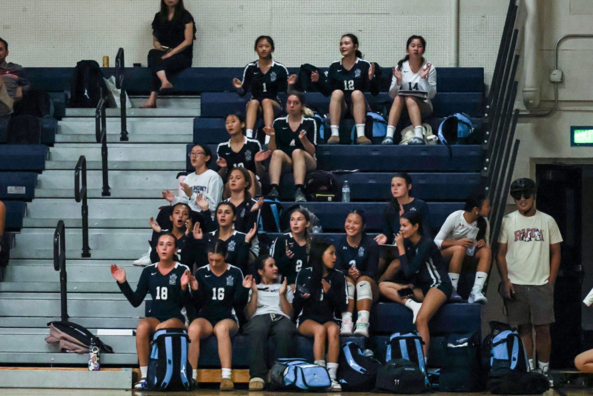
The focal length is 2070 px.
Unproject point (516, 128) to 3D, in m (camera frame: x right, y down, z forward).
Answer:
(2.49, -0.78, 23.39)

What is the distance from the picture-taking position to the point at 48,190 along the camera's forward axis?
2122 cm

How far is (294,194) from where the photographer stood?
20.7 metres

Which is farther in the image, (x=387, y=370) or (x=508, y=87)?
(x=508, y=87)

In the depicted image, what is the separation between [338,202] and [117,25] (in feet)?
20.3

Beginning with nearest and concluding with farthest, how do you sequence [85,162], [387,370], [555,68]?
[387,370] → [85,162] → [555,68]

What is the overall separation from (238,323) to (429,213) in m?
2.43

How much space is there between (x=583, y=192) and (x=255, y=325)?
7941 millimetres

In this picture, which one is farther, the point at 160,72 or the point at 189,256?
the point at 160,72

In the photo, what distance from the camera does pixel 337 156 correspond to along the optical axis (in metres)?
21.4

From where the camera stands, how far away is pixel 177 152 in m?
22.2

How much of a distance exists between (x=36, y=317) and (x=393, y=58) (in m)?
7.76

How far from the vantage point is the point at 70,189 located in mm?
21234

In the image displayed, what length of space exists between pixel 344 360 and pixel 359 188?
434 cm

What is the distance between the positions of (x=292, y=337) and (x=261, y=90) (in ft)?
18.1

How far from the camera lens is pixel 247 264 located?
720 inches

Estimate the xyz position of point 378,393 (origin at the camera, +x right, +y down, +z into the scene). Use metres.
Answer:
(0.65, 1.54, 16.34)

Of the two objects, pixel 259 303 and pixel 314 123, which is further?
pixel 314 123

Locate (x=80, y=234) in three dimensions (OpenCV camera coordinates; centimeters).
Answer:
(-211, 36, 2025)

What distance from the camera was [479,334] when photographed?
56.8 feet

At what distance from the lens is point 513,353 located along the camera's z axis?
55.1 ft

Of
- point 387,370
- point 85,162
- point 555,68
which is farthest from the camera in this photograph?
point 555,68

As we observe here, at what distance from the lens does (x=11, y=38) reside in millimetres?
25594
